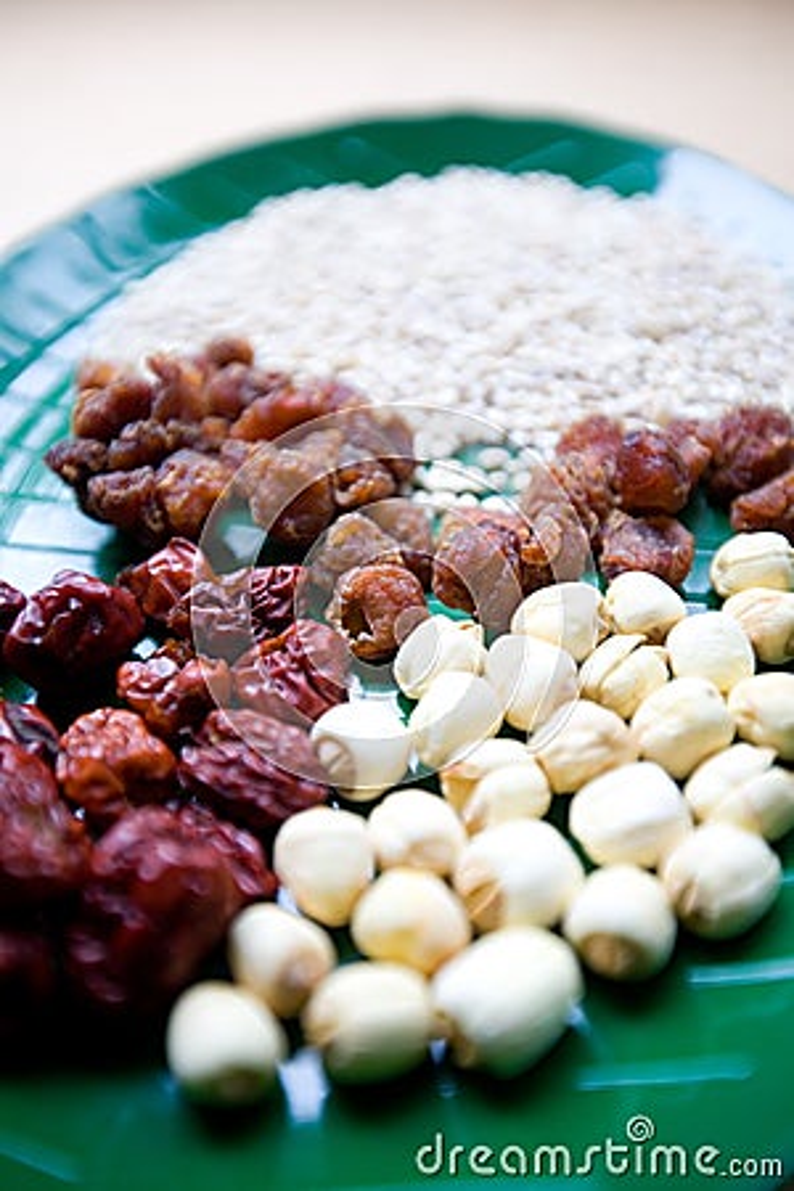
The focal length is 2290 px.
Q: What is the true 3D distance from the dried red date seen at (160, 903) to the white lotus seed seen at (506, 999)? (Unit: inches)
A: 1.3 inches
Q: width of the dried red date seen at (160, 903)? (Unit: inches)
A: 0.6 inches
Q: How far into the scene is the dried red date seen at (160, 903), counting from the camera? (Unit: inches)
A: 8.2 inches
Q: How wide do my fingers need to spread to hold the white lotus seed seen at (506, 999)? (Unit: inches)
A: 0.5 inches
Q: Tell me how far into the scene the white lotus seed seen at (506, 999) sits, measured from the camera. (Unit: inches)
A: 8.1 inches
